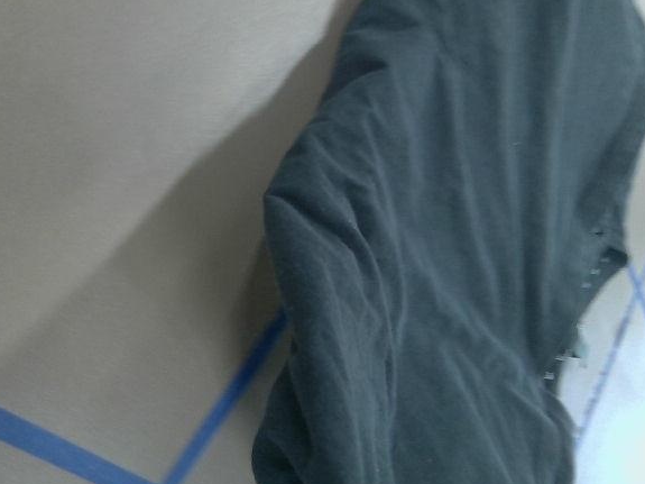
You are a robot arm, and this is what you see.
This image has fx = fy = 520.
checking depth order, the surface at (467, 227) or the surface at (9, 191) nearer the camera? surface at (9, 191)
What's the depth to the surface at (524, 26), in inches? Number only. 14.6
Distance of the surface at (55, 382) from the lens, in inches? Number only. 7.7
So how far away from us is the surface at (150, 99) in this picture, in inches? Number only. 8.4
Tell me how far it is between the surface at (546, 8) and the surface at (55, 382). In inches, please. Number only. 15.5
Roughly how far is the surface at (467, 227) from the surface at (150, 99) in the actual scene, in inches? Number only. 8.5
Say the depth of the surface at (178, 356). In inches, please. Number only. 9.0
